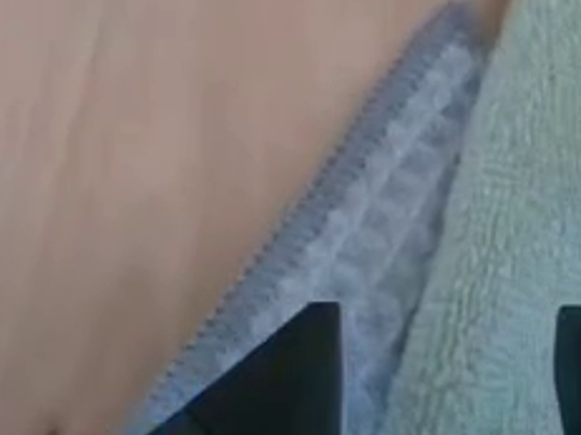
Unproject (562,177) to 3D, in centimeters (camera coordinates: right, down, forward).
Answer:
(4.8, -0.7, 14.1)

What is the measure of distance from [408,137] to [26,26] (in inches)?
2.61

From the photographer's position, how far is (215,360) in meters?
0.13

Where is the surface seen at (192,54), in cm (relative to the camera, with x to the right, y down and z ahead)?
(-1.6, -2.8, 14.3)

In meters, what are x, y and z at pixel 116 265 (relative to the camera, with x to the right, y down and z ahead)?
(-0.027, 0.008, 0.136)

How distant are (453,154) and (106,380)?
6.8cm

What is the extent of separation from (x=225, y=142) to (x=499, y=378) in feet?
0.20

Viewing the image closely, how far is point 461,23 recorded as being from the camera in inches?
5.80

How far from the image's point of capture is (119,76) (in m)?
0.14

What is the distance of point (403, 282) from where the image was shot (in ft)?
0.45

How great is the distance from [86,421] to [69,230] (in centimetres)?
3.0

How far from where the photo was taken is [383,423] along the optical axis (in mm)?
132

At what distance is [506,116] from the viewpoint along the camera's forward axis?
0.469 ft

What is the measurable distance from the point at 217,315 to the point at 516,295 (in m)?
0.05

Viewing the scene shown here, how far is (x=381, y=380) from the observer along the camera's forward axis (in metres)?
0.13

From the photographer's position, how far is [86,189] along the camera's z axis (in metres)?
0.14

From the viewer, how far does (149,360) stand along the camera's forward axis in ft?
0.44

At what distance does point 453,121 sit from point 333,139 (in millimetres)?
22
